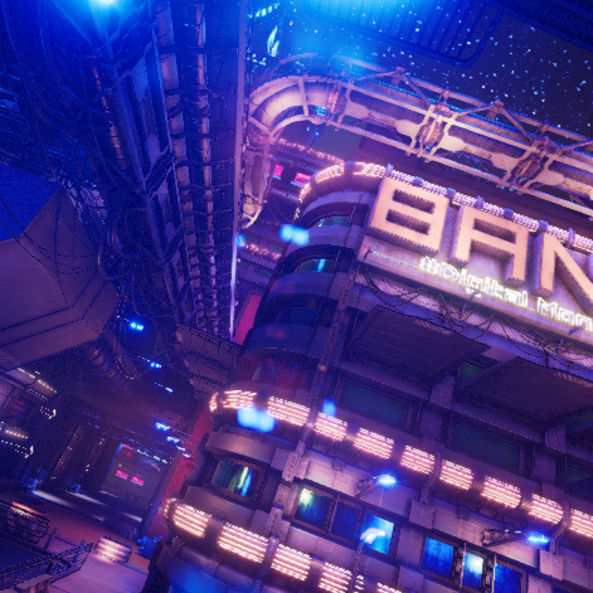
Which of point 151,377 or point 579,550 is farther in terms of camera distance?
point 151,377

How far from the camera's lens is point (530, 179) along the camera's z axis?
2095 centimetres

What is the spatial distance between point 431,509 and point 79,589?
15328mm

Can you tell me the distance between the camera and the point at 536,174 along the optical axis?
828 inches

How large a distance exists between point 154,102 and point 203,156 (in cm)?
324

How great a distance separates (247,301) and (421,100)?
28.6m

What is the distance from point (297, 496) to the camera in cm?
1506

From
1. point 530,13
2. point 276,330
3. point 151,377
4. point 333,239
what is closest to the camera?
point 530,13

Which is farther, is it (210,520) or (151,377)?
(151,377)

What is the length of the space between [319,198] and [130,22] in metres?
13.4

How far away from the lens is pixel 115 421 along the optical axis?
41606 mm

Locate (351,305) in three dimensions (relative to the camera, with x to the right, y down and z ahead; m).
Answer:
(2.48, 0.44, 18.54)

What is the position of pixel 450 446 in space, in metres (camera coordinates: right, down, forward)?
(6.39, 6.31, 16.94)

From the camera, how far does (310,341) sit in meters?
17.5

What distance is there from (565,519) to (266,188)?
24.4m

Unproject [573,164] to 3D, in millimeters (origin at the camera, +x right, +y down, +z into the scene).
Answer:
(12727, -6054, 19523)

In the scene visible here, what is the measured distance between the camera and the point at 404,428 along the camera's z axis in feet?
55.7

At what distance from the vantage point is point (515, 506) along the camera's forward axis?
15.1 meters

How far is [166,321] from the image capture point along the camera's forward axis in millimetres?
26640

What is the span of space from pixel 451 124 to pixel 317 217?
7883mm

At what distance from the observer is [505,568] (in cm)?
1528

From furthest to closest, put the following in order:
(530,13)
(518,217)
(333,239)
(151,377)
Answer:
(151,377), (518,217), (333,239), (530,13)

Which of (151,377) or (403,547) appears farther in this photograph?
(151,377)
